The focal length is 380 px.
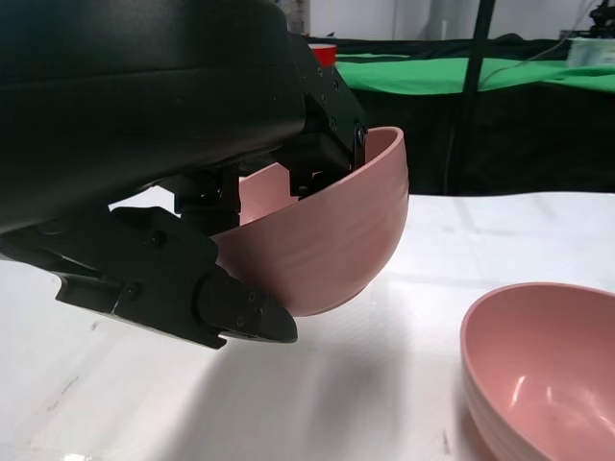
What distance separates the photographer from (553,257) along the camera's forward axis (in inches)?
13.61

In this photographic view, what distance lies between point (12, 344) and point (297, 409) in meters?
0.193

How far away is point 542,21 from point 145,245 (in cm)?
200.7

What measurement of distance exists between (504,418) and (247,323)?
0.101 m

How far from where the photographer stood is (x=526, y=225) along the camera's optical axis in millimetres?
402

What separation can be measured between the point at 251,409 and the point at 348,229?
0.138m

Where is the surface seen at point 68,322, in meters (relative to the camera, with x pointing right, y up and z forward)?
(-0.172, -0.065, 0.266)

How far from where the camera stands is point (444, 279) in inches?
12.33

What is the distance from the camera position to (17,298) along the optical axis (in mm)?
289

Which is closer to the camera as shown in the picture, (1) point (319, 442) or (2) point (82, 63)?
(2) point (82, 63)

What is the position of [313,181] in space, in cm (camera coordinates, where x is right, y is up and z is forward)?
(0.0, 1.6, 12.9)

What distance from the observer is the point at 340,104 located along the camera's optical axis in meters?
0.119

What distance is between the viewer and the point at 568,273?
12.75 inches

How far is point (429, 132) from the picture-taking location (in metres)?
0.677

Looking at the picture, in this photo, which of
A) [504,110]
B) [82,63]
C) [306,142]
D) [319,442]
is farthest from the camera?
[504,110]

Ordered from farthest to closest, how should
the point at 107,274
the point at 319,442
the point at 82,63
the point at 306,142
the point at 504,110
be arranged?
the point at 504,110
the point at 319,442
the point at 306,142
the point at 107,274
the point at 82,63

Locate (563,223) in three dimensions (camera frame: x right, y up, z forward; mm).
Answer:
(271, 8, 408)

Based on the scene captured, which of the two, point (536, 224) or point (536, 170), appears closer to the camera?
point (536, 224)

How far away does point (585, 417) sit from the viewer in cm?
18.9

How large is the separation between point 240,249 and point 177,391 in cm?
13.8

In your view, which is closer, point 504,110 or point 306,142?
point 306,142

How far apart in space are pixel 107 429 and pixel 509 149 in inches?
28.53

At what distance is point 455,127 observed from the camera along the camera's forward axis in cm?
66.6
